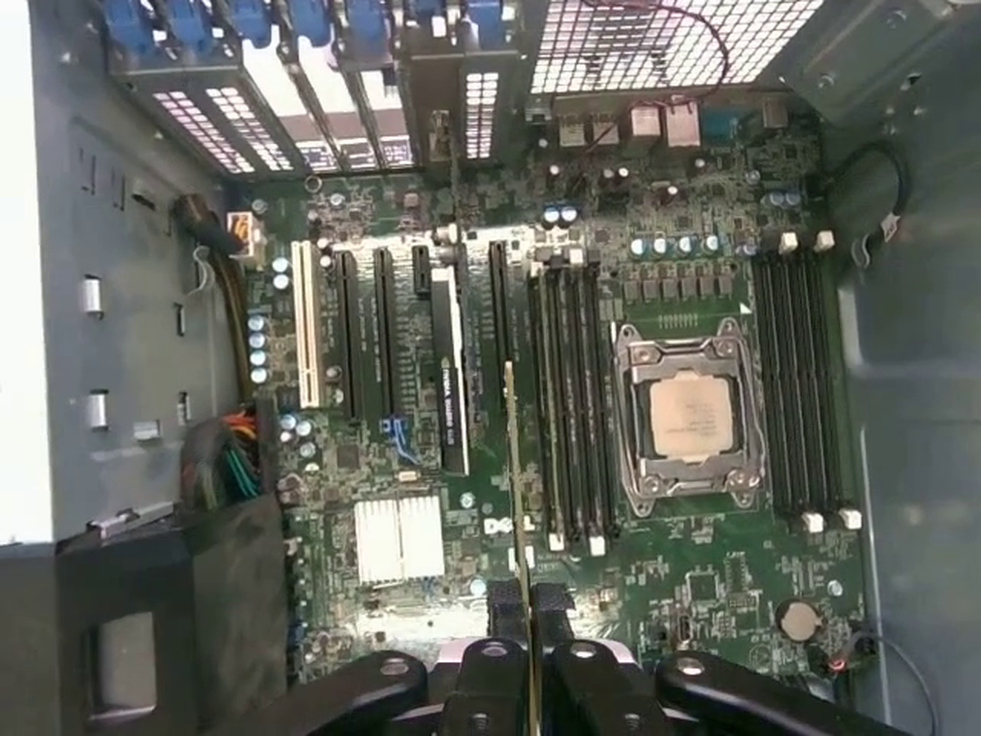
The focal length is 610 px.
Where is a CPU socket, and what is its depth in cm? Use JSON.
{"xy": [690, 419], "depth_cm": 32.1}
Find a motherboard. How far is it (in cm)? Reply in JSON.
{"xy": [690, 600], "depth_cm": 32.3}
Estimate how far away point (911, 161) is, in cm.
27.5
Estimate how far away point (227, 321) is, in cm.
31.4
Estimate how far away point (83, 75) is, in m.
0.20
